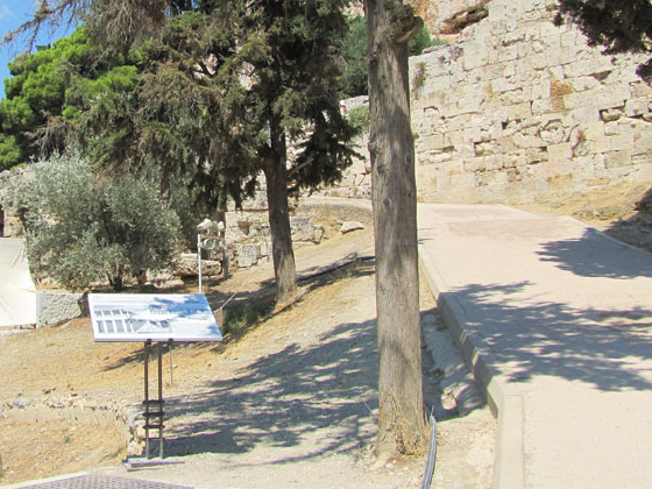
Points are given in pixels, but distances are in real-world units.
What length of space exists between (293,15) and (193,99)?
230cm

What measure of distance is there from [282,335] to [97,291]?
7916 millimetres

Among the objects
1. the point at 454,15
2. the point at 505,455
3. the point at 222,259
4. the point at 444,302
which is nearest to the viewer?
the point at 505,455

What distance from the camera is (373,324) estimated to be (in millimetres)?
9305

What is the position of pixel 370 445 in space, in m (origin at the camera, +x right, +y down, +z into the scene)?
(0.35, 1.59, 5.51)

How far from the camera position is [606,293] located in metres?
8.64

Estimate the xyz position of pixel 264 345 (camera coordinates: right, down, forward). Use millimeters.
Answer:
(-878, 1445, 9915)

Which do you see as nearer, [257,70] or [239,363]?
[239,363]

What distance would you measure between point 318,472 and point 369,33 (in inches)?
131

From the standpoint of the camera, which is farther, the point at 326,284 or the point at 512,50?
the point at 512,50

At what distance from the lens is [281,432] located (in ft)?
20.6

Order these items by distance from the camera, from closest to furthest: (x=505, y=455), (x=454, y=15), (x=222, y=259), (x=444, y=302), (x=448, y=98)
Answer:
(x=505, y=455), (x=444, y=302), (x=222, y=259), (x=448, y=98), (x=454, y=15)

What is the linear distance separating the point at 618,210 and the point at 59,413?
40.3 ft

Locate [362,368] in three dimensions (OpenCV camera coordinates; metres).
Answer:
(0.41, 1.39, 7.79)

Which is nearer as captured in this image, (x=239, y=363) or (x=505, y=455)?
(x=505, y=455)

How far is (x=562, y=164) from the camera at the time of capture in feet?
59.8

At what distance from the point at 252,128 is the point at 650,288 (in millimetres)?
6221

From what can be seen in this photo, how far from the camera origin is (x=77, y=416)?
25.7ft

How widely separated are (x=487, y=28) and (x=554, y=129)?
12.0 ft

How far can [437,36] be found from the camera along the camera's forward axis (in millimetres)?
30678

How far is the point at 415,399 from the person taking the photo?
5108 millimetres

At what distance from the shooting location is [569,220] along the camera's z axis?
14978 millimetres

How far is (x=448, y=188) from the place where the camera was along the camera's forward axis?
20.2 m
